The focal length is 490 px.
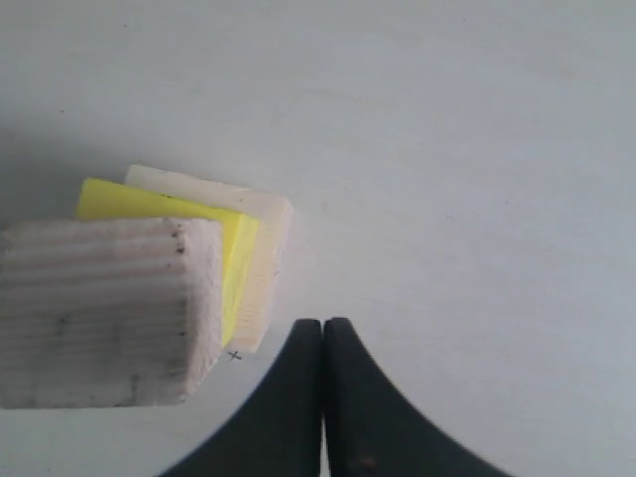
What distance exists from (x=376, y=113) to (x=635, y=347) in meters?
0.225

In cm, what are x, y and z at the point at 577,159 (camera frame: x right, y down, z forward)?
(17.1, -4.0, 32.5)

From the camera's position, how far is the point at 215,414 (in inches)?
12.54

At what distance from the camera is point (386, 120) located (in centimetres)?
32.9

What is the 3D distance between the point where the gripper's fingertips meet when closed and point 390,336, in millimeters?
209

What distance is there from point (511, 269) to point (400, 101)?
132mm

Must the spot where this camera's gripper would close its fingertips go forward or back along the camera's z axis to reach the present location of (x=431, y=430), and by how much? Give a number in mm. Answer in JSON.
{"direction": "back", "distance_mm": 48}

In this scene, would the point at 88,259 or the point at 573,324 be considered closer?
the point at 88,259

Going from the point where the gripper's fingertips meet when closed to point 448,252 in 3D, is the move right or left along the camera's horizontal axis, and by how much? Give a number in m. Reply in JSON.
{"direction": "right", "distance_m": 0.085}

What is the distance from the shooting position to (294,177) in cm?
32.7

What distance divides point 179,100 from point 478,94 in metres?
0.201

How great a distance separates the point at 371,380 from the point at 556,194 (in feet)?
0.929

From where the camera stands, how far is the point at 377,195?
326mm

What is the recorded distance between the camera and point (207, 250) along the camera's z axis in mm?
150

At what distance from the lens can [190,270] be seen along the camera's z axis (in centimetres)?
12.7

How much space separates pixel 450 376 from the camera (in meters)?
0.317

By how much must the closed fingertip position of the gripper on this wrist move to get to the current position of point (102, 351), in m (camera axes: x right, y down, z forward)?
(-0.056, -0.001, 0.004)

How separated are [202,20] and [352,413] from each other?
31.8 cm

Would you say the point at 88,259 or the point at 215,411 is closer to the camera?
the point at 88,259

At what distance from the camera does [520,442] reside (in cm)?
31.4

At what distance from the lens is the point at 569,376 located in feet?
1.036

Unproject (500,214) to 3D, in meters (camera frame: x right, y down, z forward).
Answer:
(0.120, -0.004, 0.324)

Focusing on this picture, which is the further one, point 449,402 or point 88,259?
point 449,402

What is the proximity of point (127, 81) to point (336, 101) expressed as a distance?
14.1 centimetres

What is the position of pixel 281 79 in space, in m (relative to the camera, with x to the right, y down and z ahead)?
(-0.024, -0.094, 0.332)
